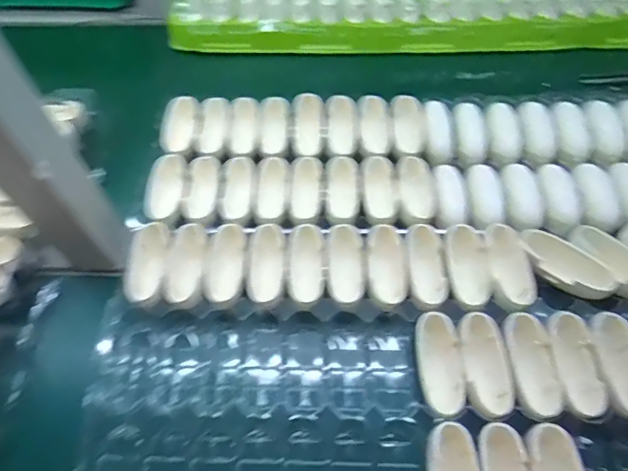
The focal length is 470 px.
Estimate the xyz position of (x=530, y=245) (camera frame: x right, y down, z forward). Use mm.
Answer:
(170, 8, 374)

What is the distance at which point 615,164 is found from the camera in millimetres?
427

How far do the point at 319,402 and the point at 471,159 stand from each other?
0.263 m

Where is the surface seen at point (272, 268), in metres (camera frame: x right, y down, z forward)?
(-0.033, 0.026, 0.365)

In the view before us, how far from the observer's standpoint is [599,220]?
389 millimetres

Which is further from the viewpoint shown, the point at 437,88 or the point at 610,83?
the point at 437,88

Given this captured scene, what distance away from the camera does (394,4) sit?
542 mm

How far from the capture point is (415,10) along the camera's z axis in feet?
1.756

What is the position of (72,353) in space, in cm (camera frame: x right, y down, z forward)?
(-19.8, 9.7, 37.3)

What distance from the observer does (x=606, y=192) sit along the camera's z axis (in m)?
0.405

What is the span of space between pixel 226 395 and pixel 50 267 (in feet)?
0.621

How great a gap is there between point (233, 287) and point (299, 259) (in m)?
0.056

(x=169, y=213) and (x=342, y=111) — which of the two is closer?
(x=169, y=213)

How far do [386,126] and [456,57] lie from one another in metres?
0.163

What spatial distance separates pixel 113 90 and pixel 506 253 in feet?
2.019

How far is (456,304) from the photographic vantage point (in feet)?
1.124

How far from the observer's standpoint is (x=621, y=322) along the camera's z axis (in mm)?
333

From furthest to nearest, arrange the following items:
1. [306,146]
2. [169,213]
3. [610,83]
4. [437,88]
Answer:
[437,88]
[610,83]
[306,146]
[169,213]

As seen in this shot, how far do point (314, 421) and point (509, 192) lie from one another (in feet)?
0.836

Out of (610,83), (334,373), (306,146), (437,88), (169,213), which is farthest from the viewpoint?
(437,88)

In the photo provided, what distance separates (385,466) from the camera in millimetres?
311

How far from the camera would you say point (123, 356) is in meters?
0.354
